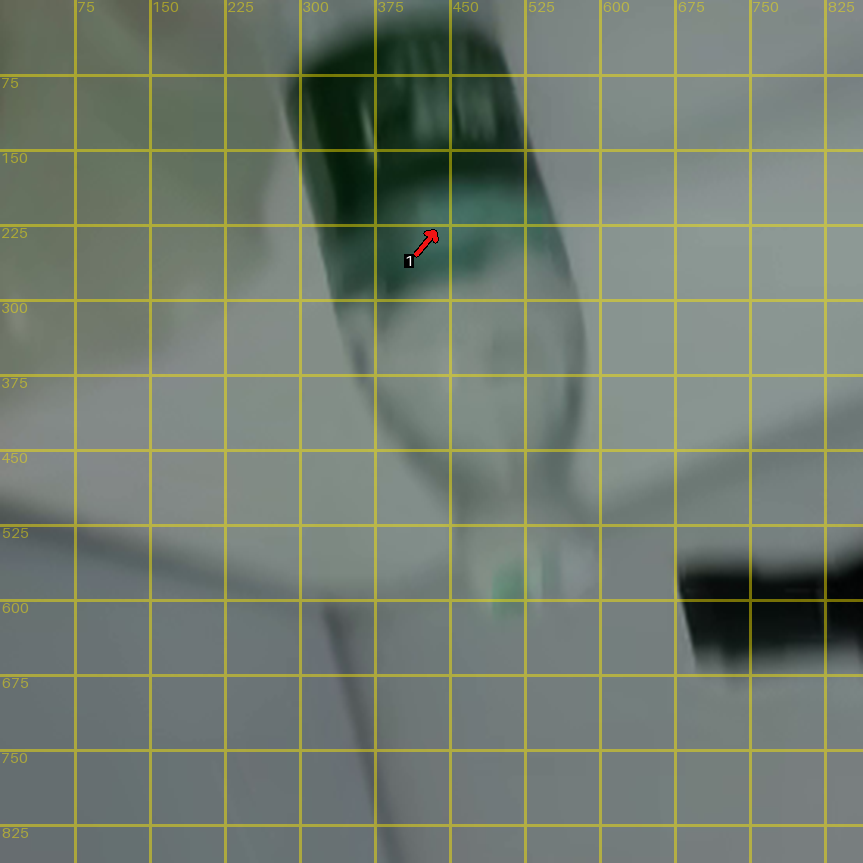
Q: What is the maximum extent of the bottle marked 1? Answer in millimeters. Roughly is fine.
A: 150
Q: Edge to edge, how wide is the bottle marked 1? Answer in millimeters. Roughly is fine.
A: 56
